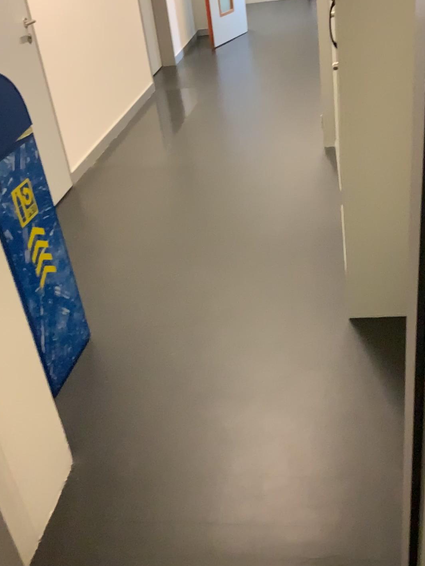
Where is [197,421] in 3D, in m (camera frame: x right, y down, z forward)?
(-0.05, 0.45, 2.10)

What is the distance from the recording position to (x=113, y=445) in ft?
6.72

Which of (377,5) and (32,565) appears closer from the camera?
(32,565)

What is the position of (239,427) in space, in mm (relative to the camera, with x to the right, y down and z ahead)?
(86, 460, 2048)

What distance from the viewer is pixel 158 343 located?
2.51 meters

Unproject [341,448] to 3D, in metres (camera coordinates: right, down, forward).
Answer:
(0.38, 0.49, 1.91)

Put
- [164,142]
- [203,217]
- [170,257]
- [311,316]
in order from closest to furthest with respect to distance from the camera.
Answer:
[311,316] < [170,257] < [203,217] < [164,142]

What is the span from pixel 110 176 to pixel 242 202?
1084mm

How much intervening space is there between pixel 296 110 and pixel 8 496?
13.2 ft

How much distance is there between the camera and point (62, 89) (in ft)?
13.3

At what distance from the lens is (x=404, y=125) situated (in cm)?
196

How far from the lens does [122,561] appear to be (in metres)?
1.67

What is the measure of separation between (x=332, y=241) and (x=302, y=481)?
1.48 m

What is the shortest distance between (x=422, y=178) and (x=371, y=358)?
1518 millimetres

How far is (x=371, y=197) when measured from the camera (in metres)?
2.21

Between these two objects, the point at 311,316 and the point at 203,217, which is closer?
the point at 311,316

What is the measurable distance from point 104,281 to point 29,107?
4.23 ft

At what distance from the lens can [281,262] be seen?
2935 millimetres

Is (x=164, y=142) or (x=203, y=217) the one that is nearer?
(x=203, y=217)

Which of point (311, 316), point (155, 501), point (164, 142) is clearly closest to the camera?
point (155, 501)

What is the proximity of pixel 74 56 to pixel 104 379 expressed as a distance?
2716 millimetres

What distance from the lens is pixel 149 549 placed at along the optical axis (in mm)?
1690

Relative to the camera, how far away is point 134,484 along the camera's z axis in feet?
6.22
